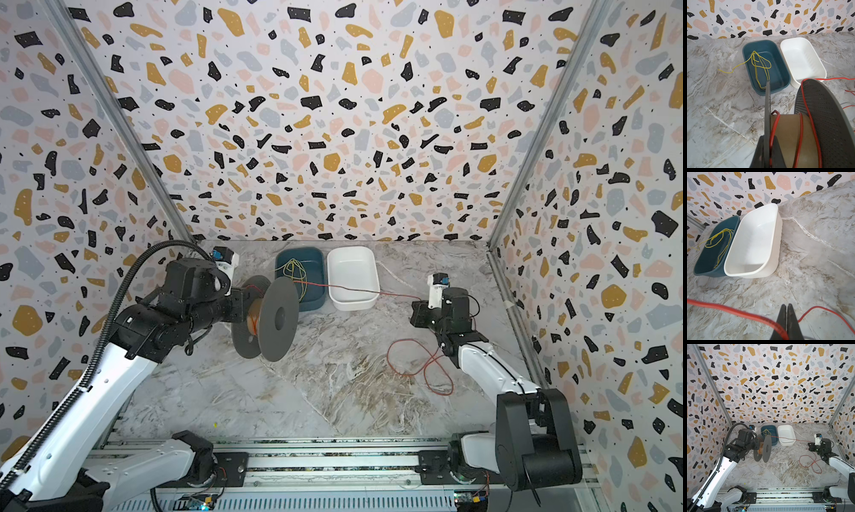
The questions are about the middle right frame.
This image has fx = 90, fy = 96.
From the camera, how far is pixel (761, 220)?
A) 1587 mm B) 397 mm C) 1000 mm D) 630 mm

B

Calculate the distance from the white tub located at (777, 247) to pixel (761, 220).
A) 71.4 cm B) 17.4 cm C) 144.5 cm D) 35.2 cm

B

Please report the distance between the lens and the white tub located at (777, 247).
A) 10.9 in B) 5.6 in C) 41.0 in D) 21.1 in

A

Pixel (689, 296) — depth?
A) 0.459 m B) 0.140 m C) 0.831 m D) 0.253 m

A

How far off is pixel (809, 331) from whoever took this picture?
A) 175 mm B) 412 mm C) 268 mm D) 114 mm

A

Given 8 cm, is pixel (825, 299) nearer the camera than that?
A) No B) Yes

A

